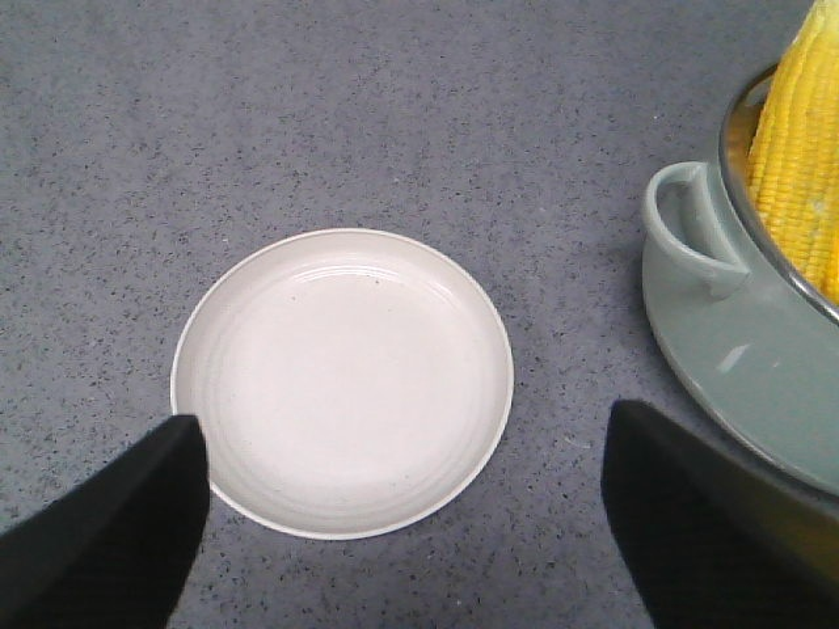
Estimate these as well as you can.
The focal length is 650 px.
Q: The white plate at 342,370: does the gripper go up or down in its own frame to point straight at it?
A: Down.
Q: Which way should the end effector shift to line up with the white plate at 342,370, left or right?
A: Left.
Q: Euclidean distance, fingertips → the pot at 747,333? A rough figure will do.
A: Around 259 mm.
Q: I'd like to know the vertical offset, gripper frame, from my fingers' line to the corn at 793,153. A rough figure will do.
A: 13 mm up.
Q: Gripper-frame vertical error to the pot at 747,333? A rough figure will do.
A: 65 mm down.
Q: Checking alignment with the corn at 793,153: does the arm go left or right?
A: Right.
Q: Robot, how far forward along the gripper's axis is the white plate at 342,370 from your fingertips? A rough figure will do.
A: Around 249 mm.
